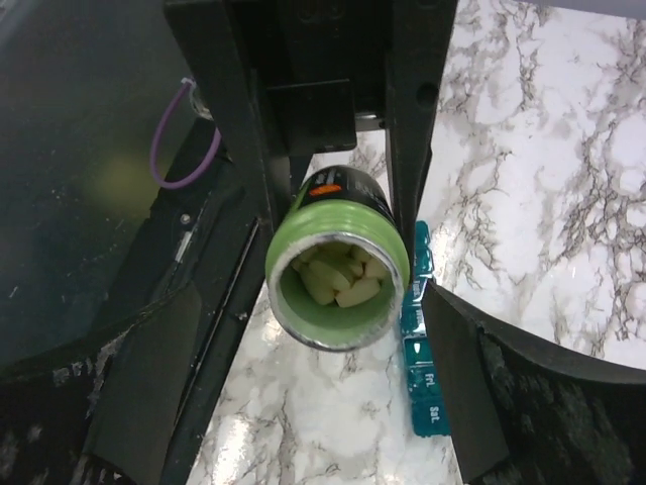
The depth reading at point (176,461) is 369 millimetres.
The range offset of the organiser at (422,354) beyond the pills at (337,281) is 218 millimetres.
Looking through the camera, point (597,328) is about 380 millimetres away.
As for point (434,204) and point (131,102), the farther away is point (131,102).
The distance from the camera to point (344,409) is 371 millimetres.
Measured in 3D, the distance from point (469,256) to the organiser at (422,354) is 120 millimetres.
